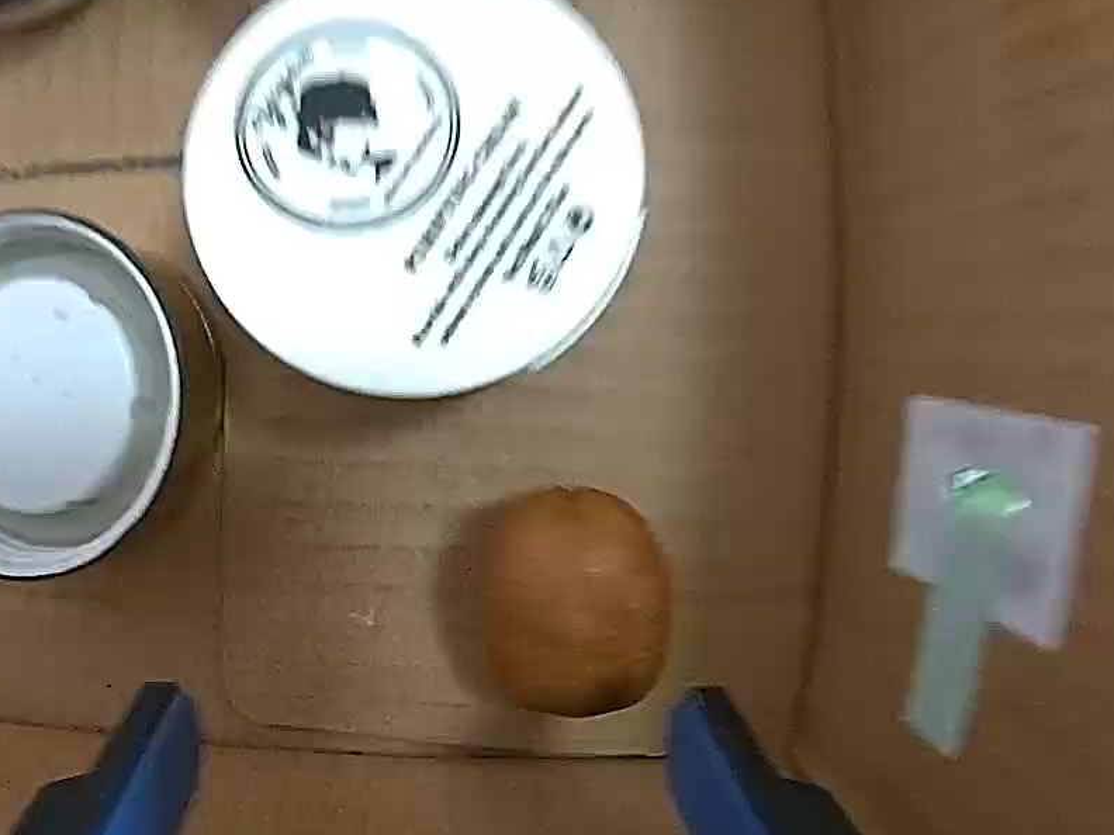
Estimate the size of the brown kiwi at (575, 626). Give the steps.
Physical size ≈ 3.9 cm
Endpoints: (575, 488), (575, 716)
Size in pixels = 716 - 488 = 228 px
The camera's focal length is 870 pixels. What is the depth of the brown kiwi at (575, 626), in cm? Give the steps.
Distance = focal length × physical size / size in pixels = 870 × 3.9 / 228 = 14.9 cm
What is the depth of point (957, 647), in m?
0.114
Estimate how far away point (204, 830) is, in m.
0.142
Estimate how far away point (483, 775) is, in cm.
16.6
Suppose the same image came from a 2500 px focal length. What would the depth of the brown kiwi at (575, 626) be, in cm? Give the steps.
Distance = focal length × physical size / size in pixels = 2500 × 3.9 / 228 = 42.8 cm
